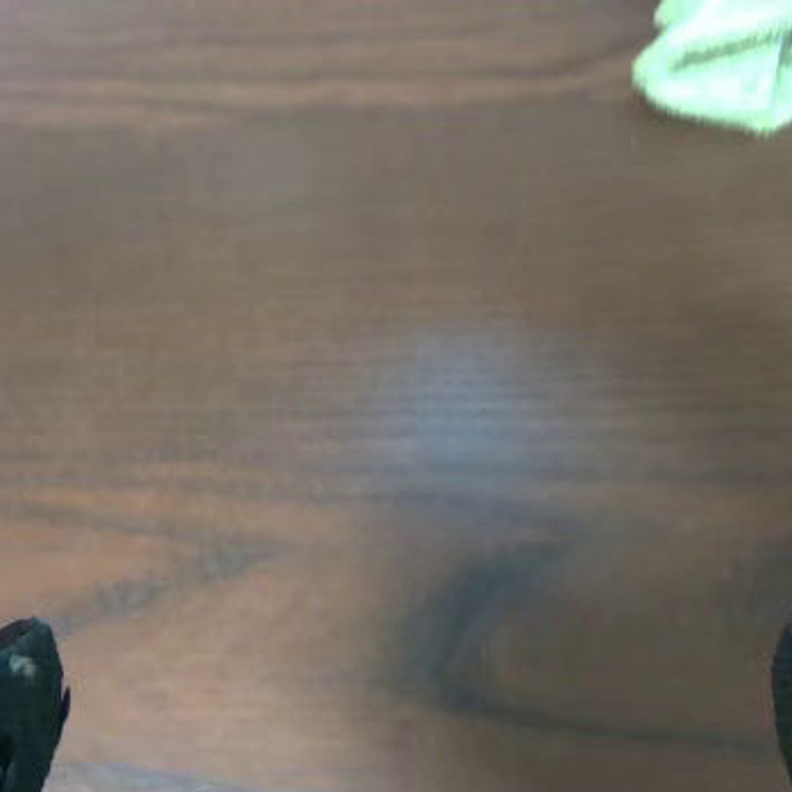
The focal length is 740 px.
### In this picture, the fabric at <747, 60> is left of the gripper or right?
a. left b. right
b

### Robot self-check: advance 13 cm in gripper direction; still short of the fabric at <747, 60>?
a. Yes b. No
a

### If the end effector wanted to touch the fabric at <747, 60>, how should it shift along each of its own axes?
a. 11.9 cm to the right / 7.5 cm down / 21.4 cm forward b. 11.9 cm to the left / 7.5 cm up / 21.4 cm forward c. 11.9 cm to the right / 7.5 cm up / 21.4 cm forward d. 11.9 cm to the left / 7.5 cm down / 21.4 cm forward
c

